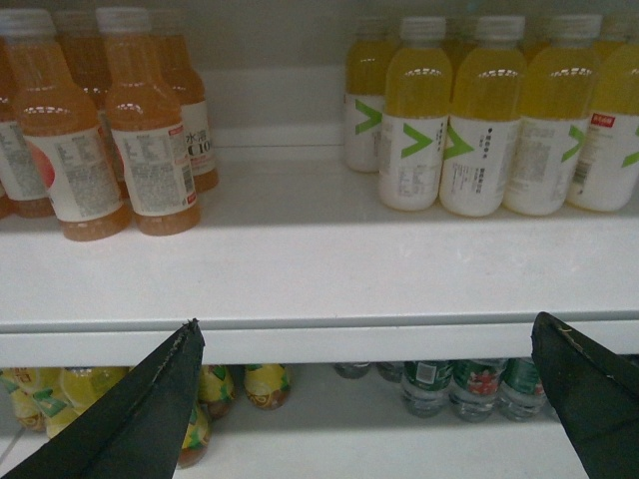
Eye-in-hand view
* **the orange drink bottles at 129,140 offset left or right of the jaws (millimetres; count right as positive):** -178
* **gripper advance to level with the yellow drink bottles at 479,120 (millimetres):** 302
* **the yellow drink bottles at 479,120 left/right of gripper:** right
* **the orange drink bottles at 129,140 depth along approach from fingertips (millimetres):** 273
